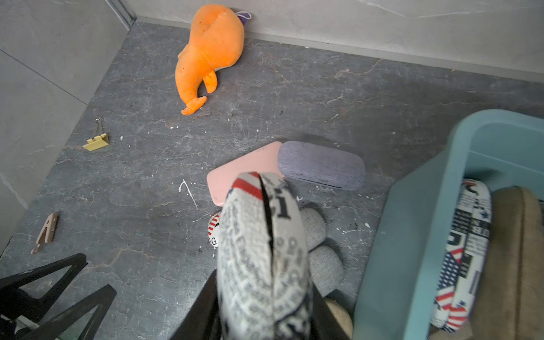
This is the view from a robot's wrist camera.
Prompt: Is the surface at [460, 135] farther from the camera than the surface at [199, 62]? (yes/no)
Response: No

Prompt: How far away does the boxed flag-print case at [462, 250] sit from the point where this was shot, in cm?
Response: About 20.1 cm

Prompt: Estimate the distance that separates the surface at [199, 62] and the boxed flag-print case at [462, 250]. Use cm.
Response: About 50.4 cm

